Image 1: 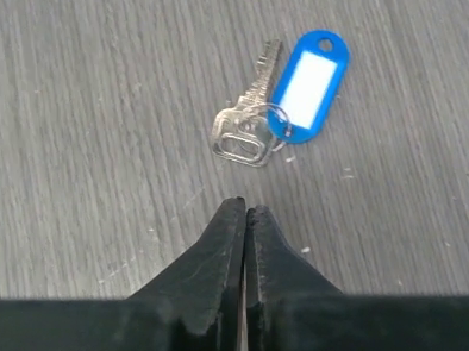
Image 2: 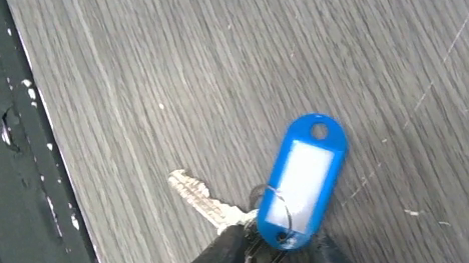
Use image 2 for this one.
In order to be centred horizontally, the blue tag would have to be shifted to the left.
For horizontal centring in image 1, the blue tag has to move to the left.
